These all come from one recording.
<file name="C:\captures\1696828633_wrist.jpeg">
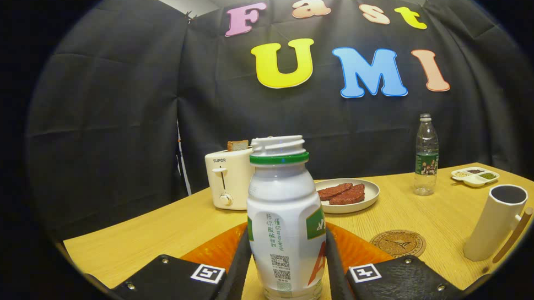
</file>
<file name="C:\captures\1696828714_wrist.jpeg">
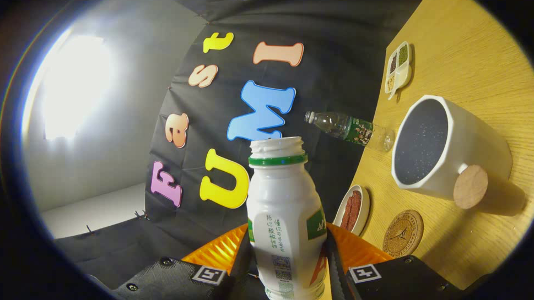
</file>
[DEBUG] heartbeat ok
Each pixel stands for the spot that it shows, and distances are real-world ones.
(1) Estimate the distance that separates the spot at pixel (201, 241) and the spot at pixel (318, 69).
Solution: 125.0 centimetres.
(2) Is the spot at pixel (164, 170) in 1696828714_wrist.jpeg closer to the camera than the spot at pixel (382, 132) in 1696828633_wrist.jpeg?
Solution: No.
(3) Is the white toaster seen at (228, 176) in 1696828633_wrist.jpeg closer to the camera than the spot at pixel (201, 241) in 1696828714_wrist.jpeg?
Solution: Yes.
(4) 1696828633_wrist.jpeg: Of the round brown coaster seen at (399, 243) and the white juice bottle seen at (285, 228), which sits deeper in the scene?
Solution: The round brown coaster.
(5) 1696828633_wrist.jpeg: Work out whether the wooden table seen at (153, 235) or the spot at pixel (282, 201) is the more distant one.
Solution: The wooden table seen at (153, 235).
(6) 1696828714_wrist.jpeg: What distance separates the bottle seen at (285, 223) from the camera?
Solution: 9.4 centimetres.
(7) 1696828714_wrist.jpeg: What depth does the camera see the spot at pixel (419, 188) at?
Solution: 7.9 centimetres.
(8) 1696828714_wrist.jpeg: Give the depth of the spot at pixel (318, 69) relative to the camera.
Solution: 70.8 centimetres.
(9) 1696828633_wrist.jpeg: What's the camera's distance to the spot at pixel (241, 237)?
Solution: 11.1 centimetres.
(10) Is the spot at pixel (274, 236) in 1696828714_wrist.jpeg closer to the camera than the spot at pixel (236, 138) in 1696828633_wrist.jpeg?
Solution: Yes.
